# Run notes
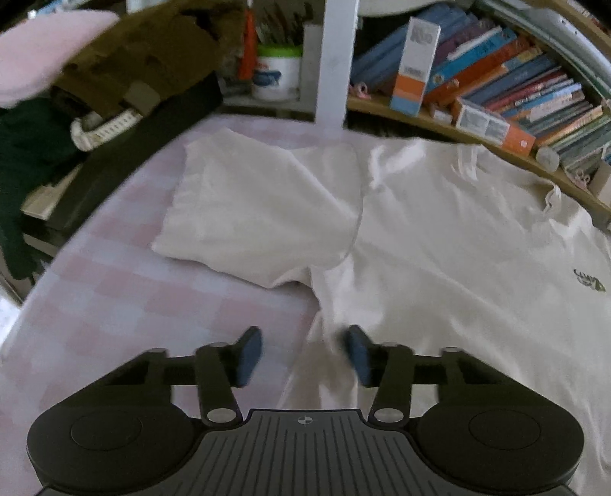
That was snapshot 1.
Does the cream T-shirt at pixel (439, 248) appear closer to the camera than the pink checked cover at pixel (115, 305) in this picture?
No.
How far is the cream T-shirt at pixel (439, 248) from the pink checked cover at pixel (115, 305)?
0.261 metres.
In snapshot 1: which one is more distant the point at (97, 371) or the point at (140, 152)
The point at (140, 152).
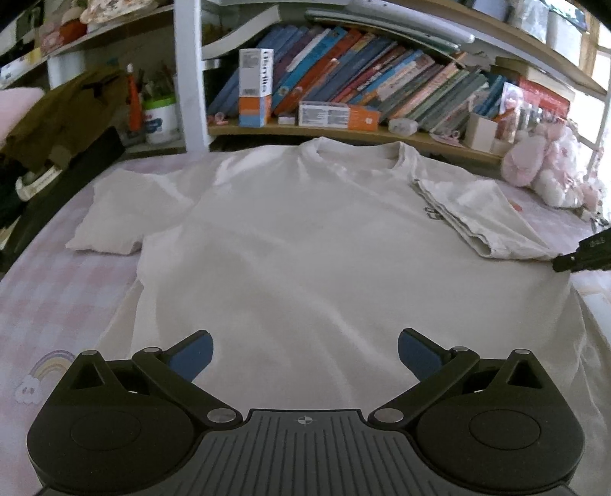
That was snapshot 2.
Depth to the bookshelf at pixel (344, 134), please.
0.468 metres.
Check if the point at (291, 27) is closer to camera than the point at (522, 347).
No.
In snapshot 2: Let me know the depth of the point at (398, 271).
0.248 metres.
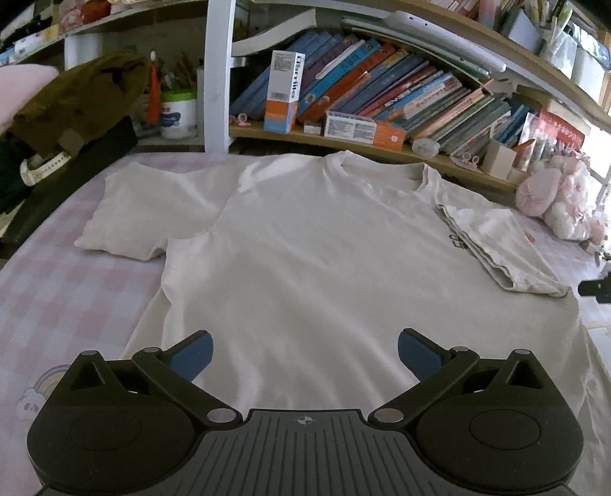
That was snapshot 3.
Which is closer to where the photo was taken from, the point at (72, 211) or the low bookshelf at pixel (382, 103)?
The point at (72, 211).
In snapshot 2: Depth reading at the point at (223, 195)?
0.337 metres.
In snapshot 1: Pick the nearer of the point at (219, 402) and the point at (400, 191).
The point at (219, 402).
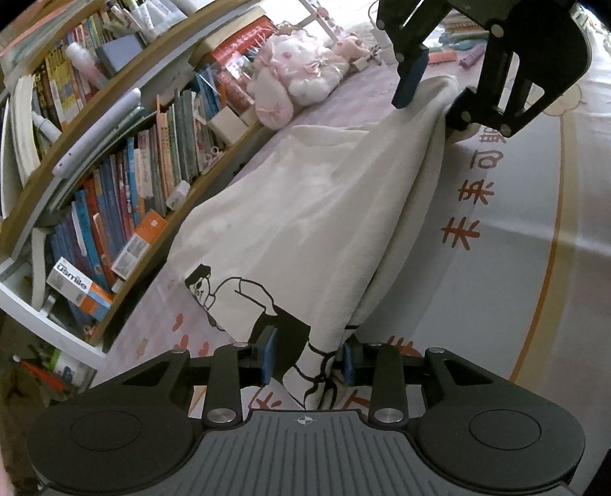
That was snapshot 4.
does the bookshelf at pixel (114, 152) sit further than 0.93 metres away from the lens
No.
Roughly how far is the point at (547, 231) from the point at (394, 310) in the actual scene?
0.104 metres.
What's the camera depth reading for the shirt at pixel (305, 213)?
0.225 metres.
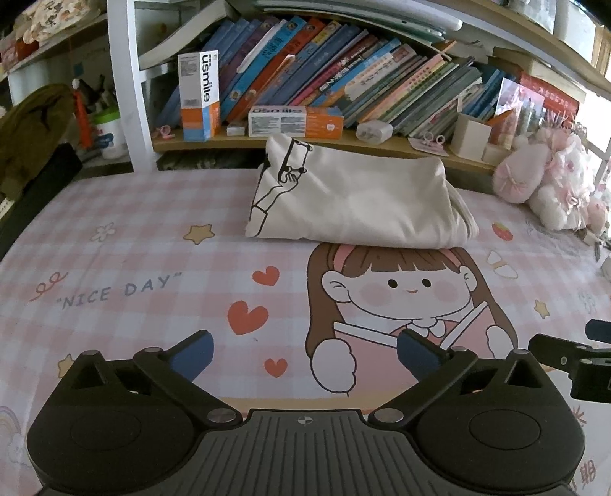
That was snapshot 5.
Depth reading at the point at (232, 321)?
0.225 metres.
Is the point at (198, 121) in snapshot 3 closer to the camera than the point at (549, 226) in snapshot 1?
No.
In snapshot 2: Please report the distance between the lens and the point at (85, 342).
0.173 metres.
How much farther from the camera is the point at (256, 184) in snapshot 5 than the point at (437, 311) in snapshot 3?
0.145 metres.
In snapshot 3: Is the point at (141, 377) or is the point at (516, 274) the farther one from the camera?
The point at (516, 274).
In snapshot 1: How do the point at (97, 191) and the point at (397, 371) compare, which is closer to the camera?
The point at (397, 371).
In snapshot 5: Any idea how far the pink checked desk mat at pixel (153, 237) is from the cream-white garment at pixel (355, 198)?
0.228 metres.
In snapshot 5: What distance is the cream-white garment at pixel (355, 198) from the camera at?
0.280 metres.
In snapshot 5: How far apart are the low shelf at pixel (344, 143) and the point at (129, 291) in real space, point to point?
0.354 metres.
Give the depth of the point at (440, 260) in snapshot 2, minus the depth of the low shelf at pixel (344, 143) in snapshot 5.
-0.143 metres.
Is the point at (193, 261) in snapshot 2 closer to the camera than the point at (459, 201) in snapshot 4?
No.
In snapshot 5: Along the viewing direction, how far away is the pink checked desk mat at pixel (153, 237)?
0.294 metres.
